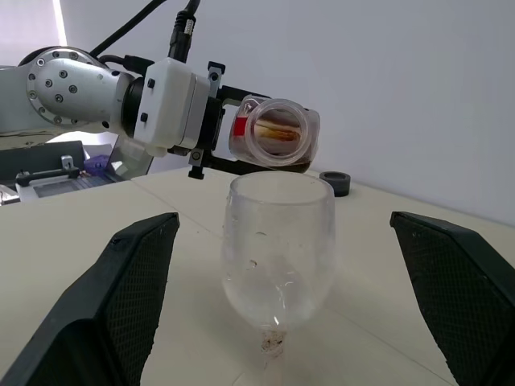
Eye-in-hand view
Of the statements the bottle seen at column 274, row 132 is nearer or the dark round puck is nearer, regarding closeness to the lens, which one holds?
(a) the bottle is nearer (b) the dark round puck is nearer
(a) the bottle is nearer
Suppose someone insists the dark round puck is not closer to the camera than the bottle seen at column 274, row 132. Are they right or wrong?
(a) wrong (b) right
(b) right
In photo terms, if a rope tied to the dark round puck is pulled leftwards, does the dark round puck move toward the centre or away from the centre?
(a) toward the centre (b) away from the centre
(a) toward the centre
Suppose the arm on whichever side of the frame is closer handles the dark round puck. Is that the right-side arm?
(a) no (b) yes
(b) yes
